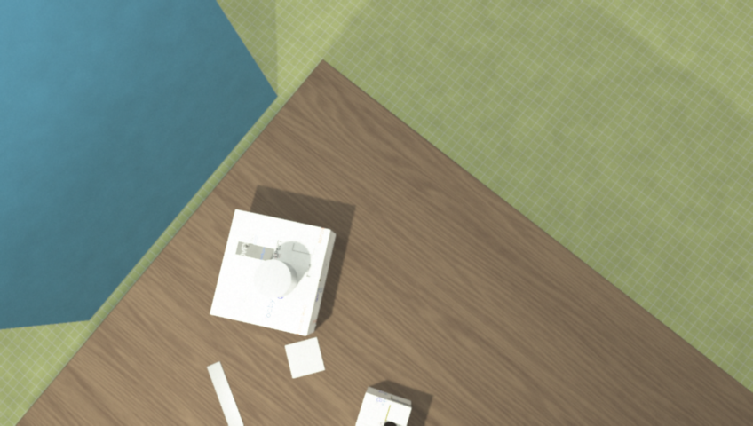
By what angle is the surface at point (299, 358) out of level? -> 0°
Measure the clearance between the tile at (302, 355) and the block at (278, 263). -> 0.4 in
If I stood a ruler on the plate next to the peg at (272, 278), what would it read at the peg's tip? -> 2.1 in
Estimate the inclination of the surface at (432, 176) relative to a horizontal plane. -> 0°
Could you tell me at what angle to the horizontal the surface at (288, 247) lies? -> 0°
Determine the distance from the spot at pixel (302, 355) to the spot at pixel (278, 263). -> 7.5 in
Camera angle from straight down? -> 7°
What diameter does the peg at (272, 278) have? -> 2.1 in
